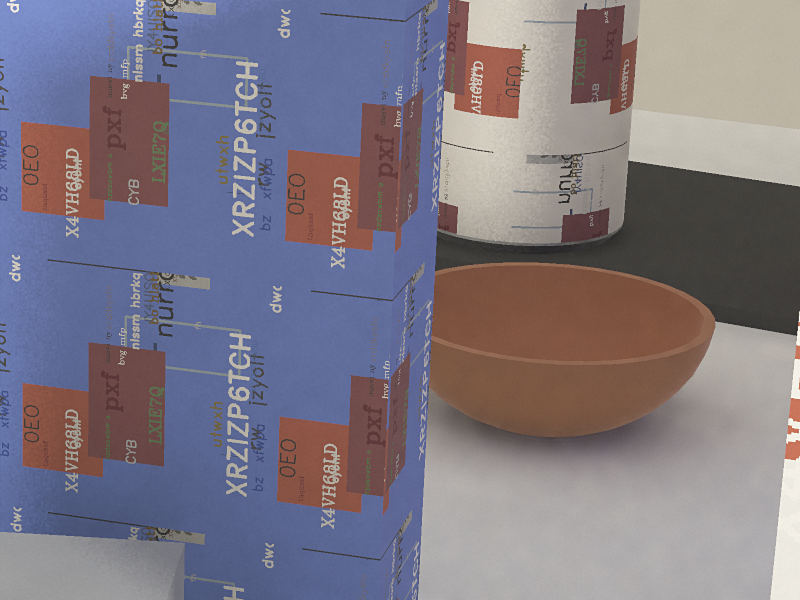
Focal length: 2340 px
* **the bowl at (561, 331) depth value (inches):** 27
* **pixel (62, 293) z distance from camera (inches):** 18
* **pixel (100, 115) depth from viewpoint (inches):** 18
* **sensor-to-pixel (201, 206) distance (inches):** 18
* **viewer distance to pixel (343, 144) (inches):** 17
